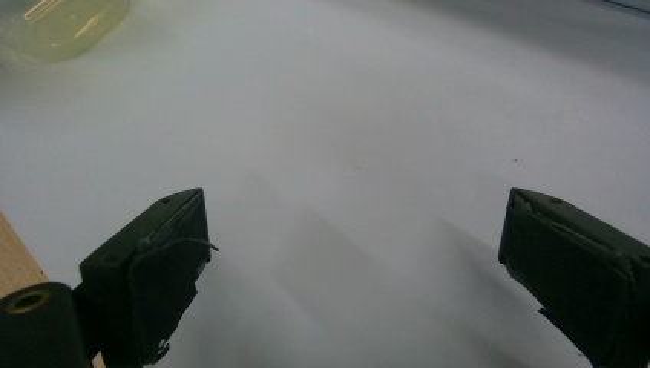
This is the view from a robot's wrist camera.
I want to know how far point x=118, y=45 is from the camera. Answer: 19.2 centimeters
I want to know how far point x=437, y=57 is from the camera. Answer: 15.5 centimeters
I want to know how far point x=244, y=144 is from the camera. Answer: 14.8 centimeters
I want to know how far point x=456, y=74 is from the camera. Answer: 14.9 centimeters
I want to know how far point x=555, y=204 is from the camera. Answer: 7.7 centimeters
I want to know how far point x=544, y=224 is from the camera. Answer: 7.4 centimeters
